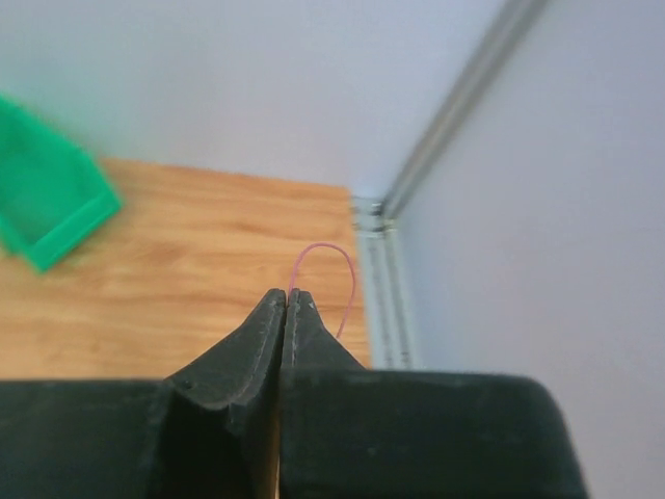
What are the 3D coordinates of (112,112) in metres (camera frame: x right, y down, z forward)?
(-0.264, -0.164, 0.514)

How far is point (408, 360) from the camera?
0.574 m

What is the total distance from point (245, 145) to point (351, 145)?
14.1cm

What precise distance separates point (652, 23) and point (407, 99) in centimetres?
25.4

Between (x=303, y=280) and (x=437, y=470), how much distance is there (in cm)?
53.6

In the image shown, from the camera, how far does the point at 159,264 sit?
0.512m

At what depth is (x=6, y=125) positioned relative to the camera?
0.486m

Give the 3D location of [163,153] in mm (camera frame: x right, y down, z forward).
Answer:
(-225, -128, 577)

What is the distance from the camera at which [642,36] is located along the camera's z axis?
1.111 ft

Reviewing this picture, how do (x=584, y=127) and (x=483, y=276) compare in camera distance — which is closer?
(x=584, y=127)

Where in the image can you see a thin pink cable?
(352, 276)

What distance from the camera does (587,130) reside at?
0.376 metres

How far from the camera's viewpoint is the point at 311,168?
631 millimetres

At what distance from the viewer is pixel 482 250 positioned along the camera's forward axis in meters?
0.488

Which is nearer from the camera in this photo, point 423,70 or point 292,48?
point 292,48

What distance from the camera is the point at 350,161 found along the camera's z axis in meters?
0.625

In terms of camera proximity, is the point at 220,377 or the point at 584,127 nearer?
the point at 220,377

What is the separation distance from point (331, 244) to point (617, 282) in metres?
0.342
